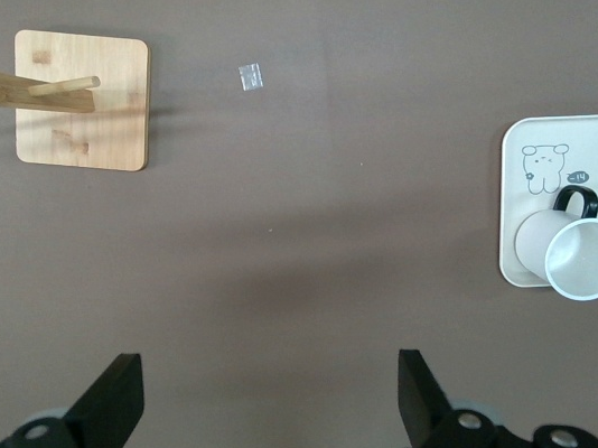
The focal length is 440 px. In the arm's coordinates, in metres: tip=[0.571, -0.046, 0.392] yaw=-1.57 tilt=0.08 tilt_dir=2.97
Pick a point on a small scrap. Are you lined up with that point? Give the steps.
Small scrap: at (251, 77)
Spot straight below the gripper: (296, 194)
Offset right in the picture ≈ -0.054 m
Offset up in the picture ≈ 0.146 m
Picture right, in the arm's axes = (cos(yaw), sin(yaw)) = (cos(-1.57), sin(-1.57)) = (0.001, -1.000)
Picture up, in the arm's axes = (-sin(yaw), cos(yaw)) = (1.000, 0.001)
Move = offset right × picture right + offset up × picture up = -0.054 × (0.001, -1.000) + 0.146 × (1.000, 0.001) = (0.146, 0.054) m
Target = tip + move = (0.571, -0.046) + (0.146, 0.054) = (0.717, 0.008) m
Length of the move = √(0.146² + 0.054²) = 0.156 m
Lined up (within 0.02 m)? 0.156 ≥ 0.02, so no
